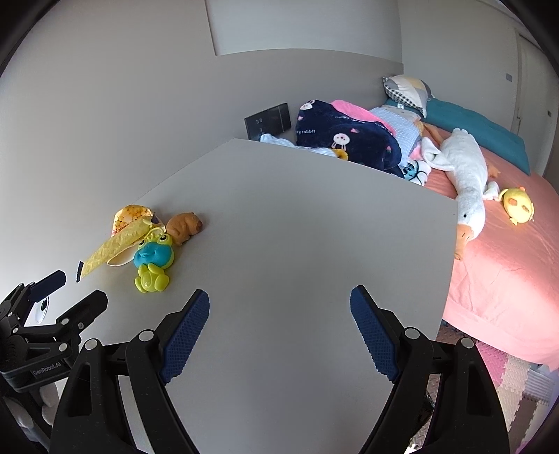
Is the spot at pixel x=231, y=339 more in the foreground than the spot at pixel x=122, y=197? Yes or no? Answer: Yes.
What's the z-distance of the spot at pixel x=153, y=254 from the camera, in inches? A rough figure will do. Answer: Around 8 inches.
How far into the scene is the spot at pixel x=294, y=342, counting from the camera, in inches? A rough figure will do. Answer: Around 6 inches.
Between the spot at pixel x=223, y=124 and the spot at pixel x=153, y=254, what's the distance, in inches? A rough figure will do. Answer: Around 14 inches.
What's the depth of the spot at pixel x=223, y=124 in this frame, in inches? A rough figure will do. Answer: Around 18 inches.
